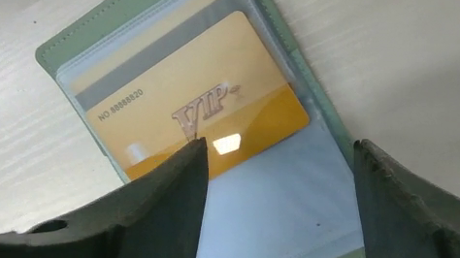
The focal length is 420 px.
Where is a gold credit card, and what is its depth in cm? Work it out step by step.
Location: (213, 93)
Opposite edges: (106, 147), (271, 57)
Apparent size = sqrt((271 - 106)**2 + (147 - 57)**2) = 188 px
Actual size ~ 8.5 cm
Depth = focal length * actual size / apparent size = 420 * 8.5 / 188 = 19.0 cm
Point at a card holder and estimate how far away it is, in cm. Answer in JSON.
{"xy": [281, 239], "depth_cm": 19.8}
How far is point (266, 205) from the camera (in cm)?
19.5
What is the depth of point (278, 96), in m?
0.176
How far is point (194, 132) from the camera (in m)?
0.182
